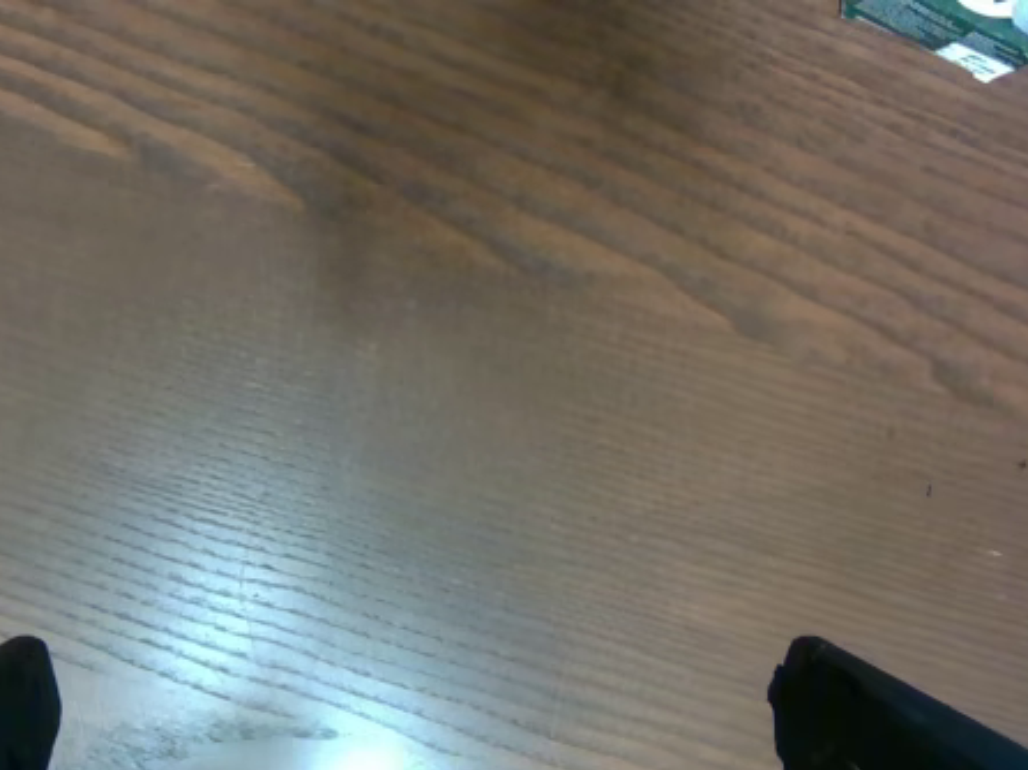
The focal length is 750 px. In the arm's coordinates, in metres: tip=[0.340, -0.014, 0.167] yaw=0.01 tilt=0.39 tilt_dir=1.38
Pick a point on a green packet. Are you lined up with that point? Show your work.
Green packet: at (989, 35)
Spot straight below the gripper: (364, 476)
Offset right in the picture ≈ 0.208 m
Offset up in the picture ≈ 0.152 m
Picture right, in the arm's axes = (cos(yaw), sin(yaw)) = (cos(0.01), sin(0.01)) = (1.000, 0.010)
Picture up, in the arm's axes = (-sin(yaw), cos(yaw)) = (-0.010, 1.000)
Move = offset right × picture right + offset up × picture up = 0.208 × (1.000, 0.010) + 0.152 × (-0.010, 1.000) = (0.206, 0.154) m
Goal = tip + move = (0.340, -0.014) + (0.206, 0.154) = (0.546, 0.140) m
Length of the move = √(0.206² + 0.154²) = 0.257 m
Lined up (within 0.02 m)? 0.257 ≥ 0.02, so no
